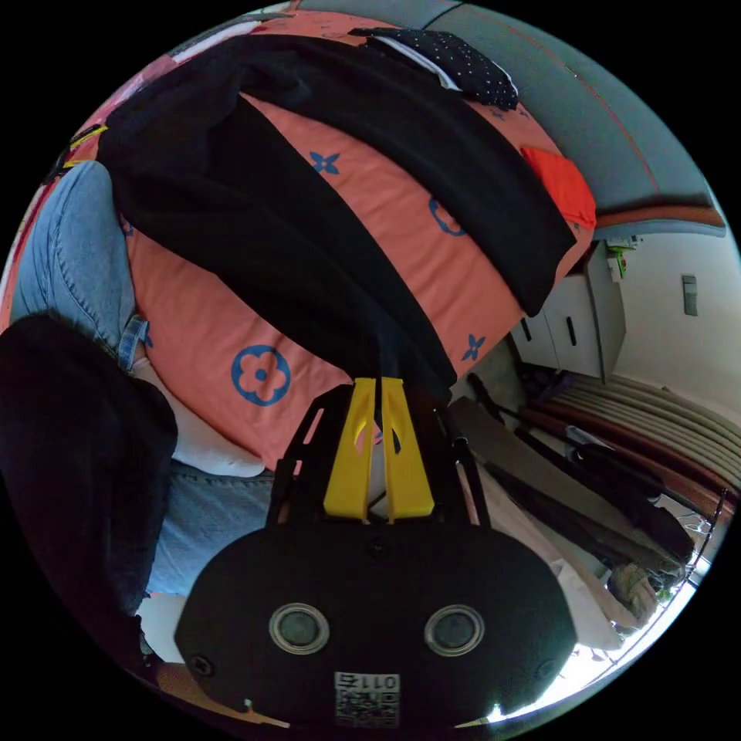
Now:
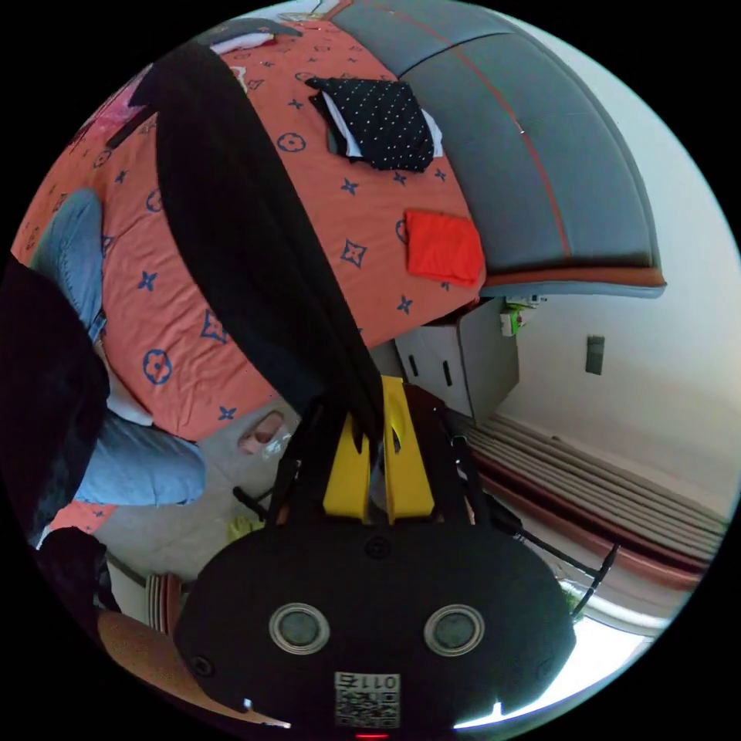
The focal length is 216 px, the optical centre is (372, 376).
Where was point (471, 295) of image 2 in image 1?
[589, 239]
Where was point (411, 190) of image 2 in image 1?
[512, 127]
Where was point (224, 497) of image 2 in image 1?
hidden
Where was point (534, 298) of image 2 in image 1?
[634, 239]
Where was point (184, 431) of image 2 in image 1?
hidden
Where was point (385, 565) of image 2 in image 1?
on the gripper
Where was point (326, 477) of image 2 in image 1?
on the gripper
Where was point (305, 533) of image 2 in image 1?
on the gripper
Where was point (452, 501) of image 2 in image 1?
on the gripper
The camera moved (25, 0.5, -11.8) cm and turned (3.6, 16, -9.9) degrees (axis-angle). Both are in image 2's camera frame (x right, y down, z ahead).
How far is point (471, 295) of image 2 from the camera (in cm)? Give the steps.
Same point in image 1: (589, 239)
Lens distortion: too large to triangulate
Depth ≈ 68.2 cm
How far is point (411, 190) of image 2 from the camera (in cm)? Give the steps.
Same point in image 1: (512, 127)
Lens distortion: too large to triangulate
Depth ≈ 47.7 cm
